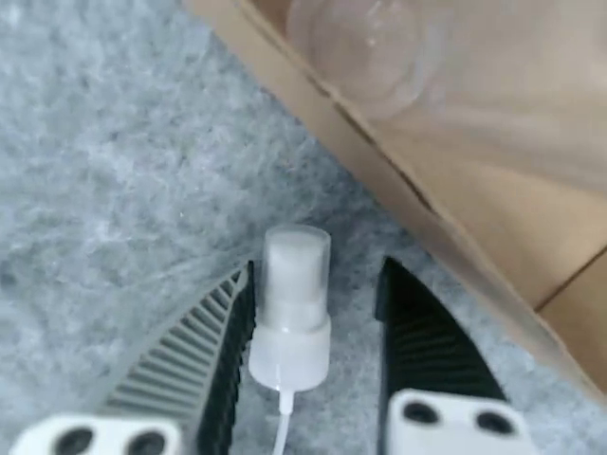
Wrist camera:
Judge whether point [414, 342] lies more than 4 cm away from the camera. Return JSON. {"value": true}
